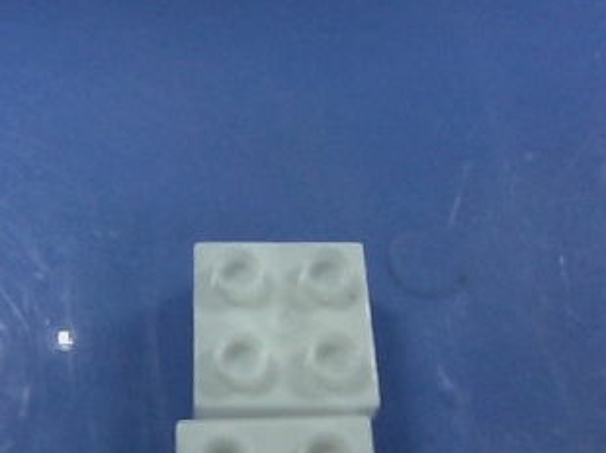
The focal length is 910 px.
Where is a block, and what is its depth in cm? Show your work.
Pixel: (284, 323)
Opposite edges: (194, 329), (370, 329)
Apparent size = 370 - 194 = 176 px
Physical size ≈ 3.1 cm
Depth = focal length · physical size / apparent size = 910 · 3.1 / 176 = 16.0 cm
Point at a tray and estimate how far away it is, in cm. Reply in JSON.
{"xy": [470, 10], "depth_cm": 22.7}
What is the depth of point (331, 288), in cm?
16.5
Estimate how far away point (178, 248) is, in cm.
19.1
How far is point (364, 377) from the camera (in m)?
0.156
